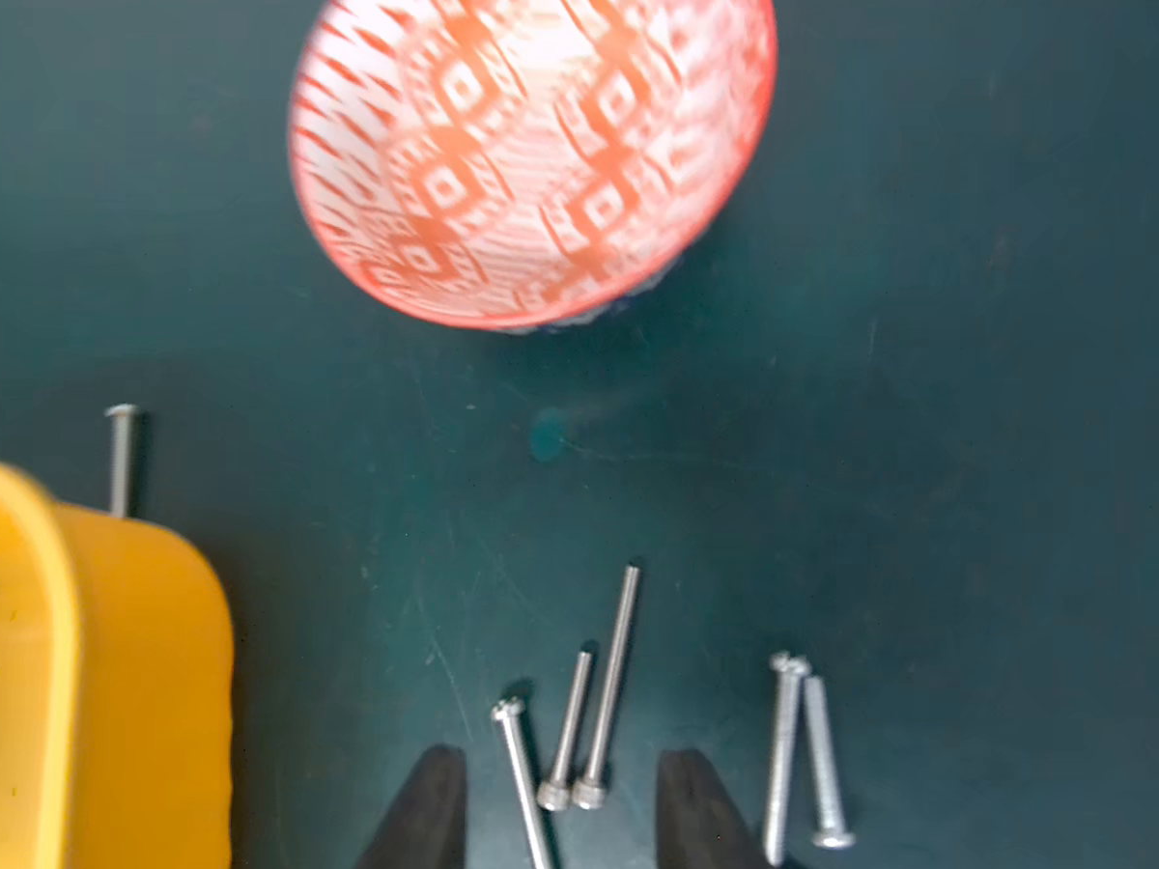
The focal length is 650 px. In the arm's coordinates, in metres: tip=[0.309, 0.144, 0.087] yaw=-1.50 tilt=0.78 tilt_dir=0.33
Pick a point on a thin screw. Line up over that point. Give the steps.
Thin screw: pixel (511, 708)
Where the gripper would land: (620, 721)
Gap right in the picture ≈ -0.028 m
Gap up in the picture ≈ 0.003 m
Picture right, in the arm's axes = (cos(yaw), sin(yaw)) = (cos(-1.50), sin(-1.50)) = (0.071, -0.997)
Picture up, in the arm's axes = (-sin(yaw), cos(yaw)) = (0.997, 0.071)
Move = gap right × picture right + gap up × picture up = -0.028 × (0.071, -0.997) + 0.003 × (0.997, 0.071) = (0.001, 0.028) m
New position = tip + move = (0.309, 0.144) + (0.001, 0.028) = (0.310, 0.172) m
Distance to move = √(0.001² + 0.028²) = 0.028 m
Lined up already (within 0.02 m)? 0.028 ≥ 0.02, so no
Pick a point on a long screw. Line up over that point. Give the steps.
Long screw: pixel (833, 836)
Where the gripper would land: (620, 721)
Gap right in the picture ≈ 0.049 m
Gap up in the picture ≈ -0.020 m
Picture right, in the arm's axes = (cos(yaw), sin(yaw)) = (cos(-1.50), sin(-1.50)) = (0.071, -0.997)
Picture up, in the arm's axes = (-sin(yaw), cos(yaw)) = (0.997, 0.071)
Move = gap right × picture right + gap up × picture up = 0.049 × (0.071, -0.997) + (-0.020) × (0.997, 0.071) = (-0.016, -0.050) m
New position = tip + move = (0.309, 0.144) + (-0.016, -0.050) = (0.293, 0.094) m
Distance to move = √((-0.016)² + (-0.050)²) = 0.052 m
Lined up already (within 0.02 m)? 0.052 ≥ 0.02, so no
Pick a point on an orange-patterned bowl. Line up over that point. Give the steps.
Orange-patterned bowl: pixel (530, 104)
Where the gripper would land: (620, 721)
Gap right in the picture ≈ -0.019 m
Gap up in the picture ≈ 0.164 m
Picture right, in the arm's axes = (cos(yaw), sin(yaw)) = (cos(-1.50), sin(-1.50)) = (0.071, -0.997)
Picture up, in the arm's axes = (-sin(yaw), cos(yaw)) = (0.997, 0.071)
Move = gap right × picture right + gap up × picture up = -0.019 × (0.071, -0.997) + 0.164 × (0.997, 0.071) = (0.162, 0.031) m
New position = tip + move = (0.309, 0.144) + (0.162, 0.031) = (0.471, 0.175) m
Distance to move = √(0.162² + 0.031²) = 0.165 m
Lined up already (within 0.02 m)? 0.165 ≥ 0.02, so no
